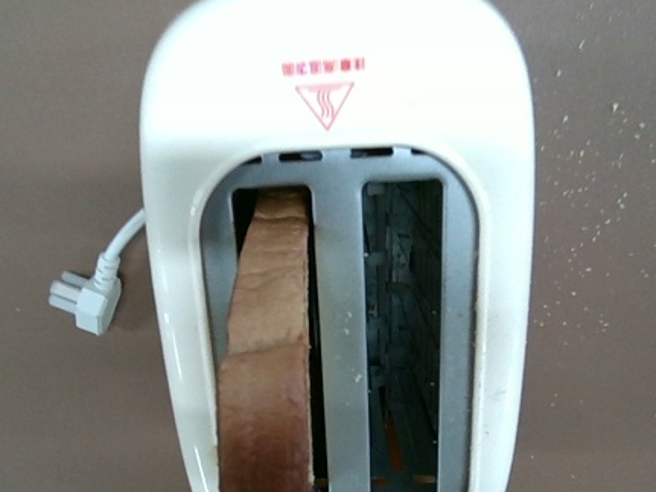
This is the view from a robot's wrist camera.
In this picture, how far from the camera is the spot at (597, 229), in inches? 14.0 inches
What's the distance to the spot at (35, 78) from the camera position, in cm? 33.1 centimetres
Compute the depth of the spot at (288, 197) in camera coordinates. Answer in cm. 19.7 centimetres
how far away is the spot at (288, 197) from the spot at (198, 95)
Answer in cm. 4.3 centimetres
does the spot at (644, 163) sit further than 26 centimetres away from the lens yes
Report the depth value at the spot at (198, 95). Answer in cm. 17.6 centimetres
